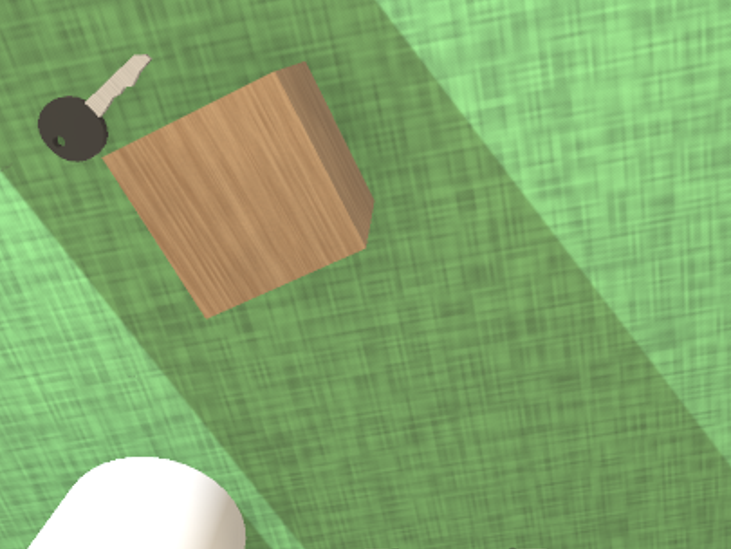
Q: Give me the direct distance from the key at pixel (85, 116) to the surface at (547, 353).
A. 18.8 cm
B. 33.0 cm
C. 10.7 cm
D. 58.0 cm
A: A.
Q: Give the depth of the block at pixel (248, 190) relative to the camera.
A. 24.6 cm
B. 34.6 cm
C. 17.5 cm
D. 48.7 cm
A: C.
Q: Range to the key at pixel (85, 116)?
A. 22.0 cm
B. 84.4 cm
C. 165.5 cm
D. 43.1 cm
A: A.
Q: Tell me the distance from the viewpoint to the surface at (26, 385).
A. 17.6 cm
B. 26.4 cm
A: B.
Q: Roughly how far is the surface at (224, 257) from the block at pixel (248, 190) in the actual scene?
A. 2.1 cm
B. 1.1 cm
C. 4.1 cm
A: A.
